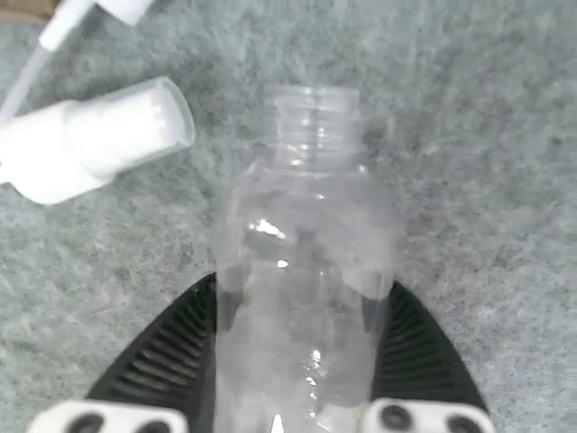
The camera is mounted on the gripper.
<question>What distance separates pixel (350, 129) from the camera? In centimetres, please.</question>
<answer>11.1 cm</answer>
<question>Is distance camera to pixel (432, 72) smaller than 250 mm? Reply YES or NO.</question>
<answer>YES</answer>
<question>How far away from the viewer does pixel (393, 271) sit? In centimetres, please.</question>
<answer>12.8 cm</answer>
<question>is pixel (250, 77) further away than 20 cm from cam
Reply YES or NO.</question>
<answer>NO</answer>
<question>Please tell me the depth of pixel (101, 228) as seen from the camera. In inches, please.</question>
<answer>4.8 in</answer>
